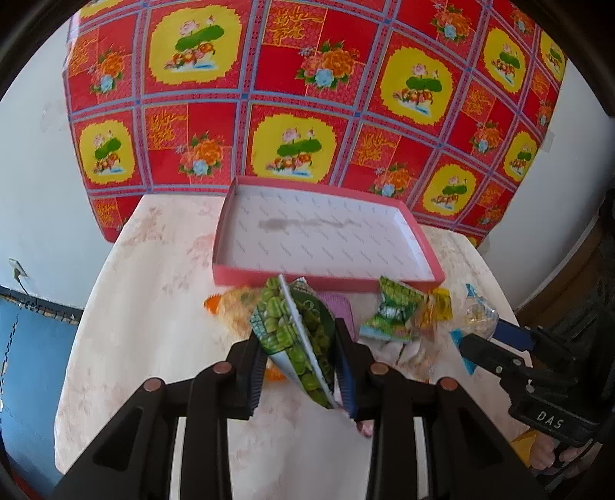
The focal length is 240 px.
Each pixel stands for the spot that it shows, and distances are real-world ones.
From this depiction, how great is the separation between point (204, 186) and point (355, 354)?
12.79 inches

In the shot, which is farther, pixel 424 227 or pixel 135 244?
pixel 424 227

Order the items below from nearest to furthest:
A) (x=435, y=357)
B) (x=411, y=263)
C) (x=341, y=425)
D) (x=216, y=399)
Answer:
(x=216, y=399) → (x=341, y=425) → (x=435, y=357) → (x=411, y=263)

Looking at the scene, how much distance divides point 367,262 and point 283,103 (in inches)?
9.09

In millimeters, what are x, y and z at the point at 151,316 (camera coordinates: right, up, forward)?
(-140, -52, 189)

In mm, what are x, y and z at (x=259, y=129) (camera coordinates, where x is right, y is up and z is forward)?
(-50, 173, 269)

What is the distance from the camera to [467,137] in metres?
0.270

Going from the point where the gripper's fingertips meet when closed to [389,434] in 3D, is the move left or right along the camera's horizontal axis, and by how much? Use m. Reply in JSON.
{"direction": "right", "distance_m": 0.025}

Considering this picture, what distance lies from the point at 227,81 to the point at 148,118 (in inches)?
4.64

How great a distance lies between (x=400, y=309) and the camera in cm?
20.8

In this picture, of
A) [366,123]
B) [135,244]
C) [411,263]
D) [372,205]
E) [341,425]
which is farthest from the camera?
[372,205]

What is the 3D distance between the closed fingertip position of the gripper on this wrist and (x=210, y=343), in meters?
0.103

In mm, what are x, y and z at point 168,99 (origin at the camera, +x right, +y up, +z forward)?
(-163, 207, 211)

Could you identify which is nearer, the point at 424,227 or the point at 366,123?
the point at 366,123

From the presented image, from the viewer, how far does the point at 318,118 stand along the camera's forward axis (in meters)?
0.264

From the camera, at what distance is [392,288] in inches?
8.95

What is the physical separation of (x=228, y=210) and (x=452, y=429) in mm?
306

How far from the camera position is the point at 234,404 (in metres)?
0.065

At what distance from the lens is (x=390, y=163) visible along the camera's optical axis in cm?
31.9

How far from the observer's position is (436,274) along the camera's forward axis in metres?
0.277

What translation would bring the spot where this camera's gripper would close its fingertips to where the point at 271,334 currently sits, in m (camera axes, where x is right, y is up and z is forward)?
(-0.010, 0.006, -0.040)

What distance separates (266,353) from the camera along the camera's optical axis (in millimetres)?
95

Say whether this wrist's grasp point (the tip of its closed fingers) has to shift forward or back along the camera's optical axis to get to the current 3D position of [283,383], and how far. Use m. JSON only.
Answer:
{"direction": "forward", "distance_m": 0.048}

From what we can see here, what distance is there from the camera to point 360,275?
10.95 inches

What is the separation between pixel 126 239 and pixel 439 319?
1.335 ft

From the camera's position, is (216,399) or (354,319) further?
(354,319)

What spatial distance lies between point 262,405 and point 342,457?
0.266 ft
